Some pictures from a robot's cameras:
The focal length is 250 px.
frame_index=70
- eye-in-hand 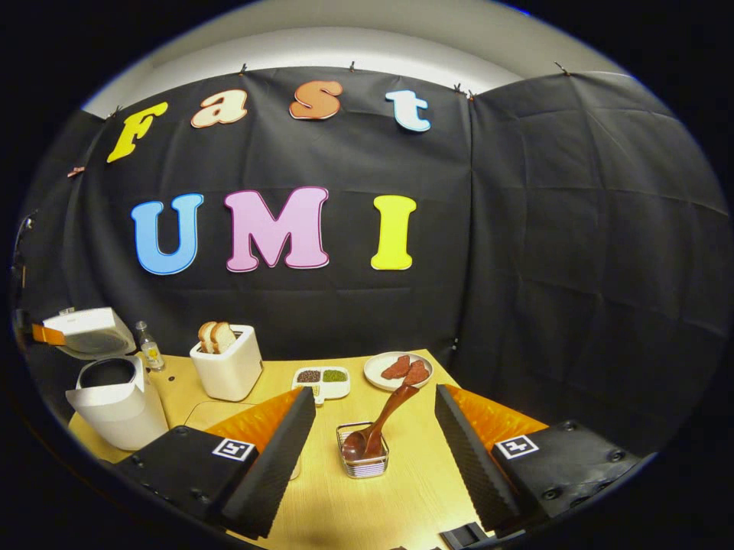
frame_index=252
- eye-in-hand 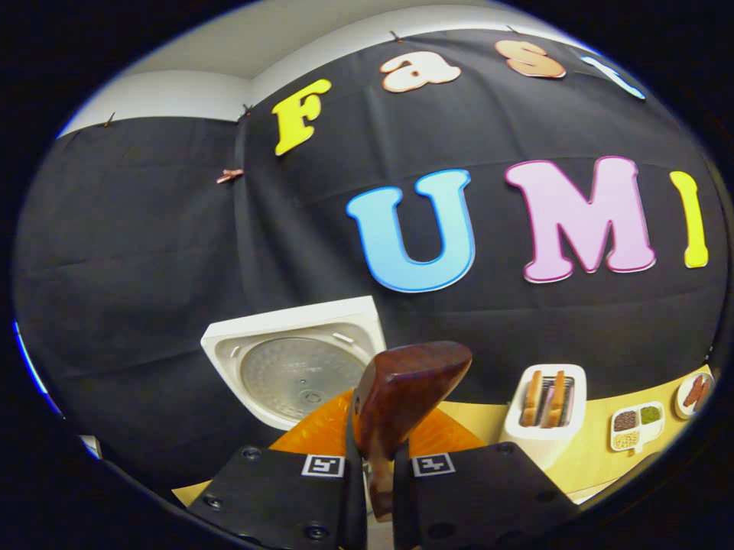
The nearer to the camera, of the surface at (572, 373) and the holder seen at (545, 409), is the holder seen at (545, 409).
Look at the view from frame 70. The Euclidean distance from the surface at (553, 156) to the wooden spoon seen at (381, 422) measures 1.123 meters.
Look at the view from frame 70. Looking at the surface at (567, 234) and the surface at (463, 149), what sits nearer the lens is the surface at (567, 234).
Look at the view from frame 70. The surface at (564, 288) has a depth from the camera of 0.647 meters.
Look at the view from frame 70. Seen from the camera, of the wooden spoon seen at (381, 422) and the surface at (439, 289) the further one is the surface at (439, 289).
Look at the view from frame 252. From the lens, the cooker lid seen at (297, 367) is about 0.279 meters away.
